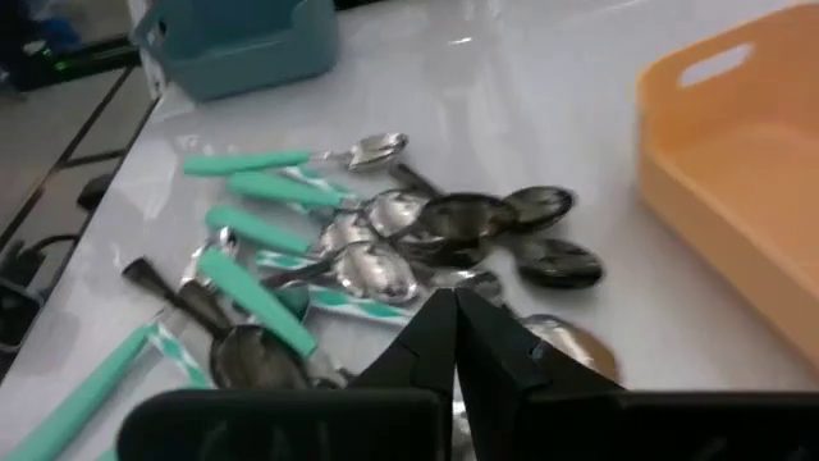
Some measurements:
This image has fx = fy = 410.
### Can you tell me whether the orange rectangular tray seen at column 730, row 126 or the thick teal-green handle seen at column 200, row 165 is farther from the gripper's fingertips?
The thick teal-green handle.

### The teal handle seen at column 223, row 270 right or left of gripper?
Left.

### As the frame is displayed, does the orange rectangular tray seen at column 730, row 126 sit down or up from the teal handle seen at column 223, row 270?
Up.

